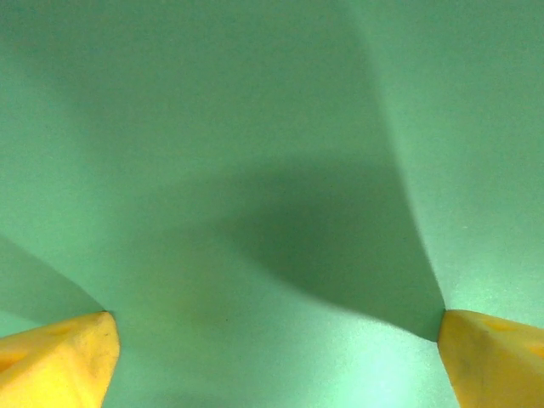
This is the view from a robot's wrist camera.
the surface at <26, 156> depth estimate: 7.8 cm
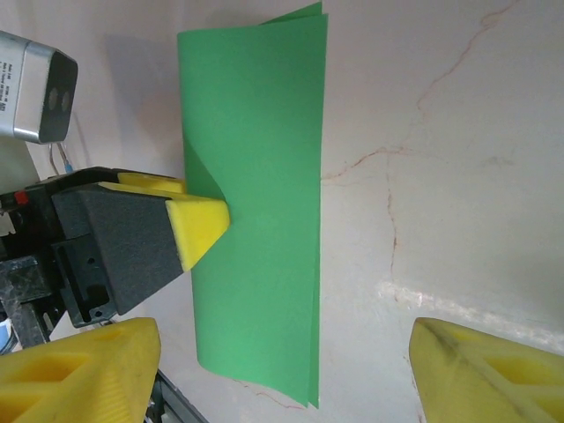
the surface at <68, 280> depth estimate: 15.2 cm
